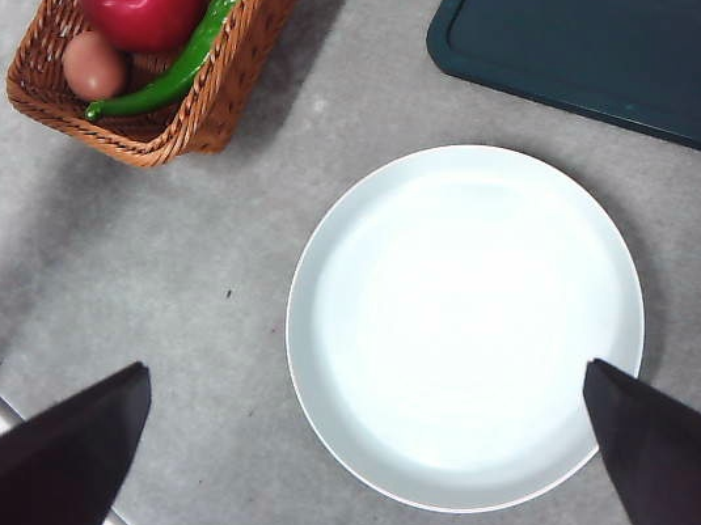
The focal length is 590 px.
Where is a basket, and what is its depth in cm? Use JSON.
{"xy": [219, 94], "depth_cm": 37.8}
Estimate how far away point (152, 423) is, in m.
0.378
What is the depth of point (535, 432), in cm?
28.1
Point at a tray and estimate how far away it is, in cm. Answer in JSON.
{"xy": [620, 30], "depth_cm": 31.7}
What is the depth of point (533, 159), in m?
0.301
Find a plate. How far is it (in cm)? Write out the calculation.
Position in the image: (463, 325)
Edges: (375, 490), (549, 165)
Apparent size = √((549 - 375)² + (490 - 165)²) = 369 px
Real size ≈ 18.4 cm
Depth = focal length · real size / apparent size = 590 · 18.4 / 369 = 29.4 cm
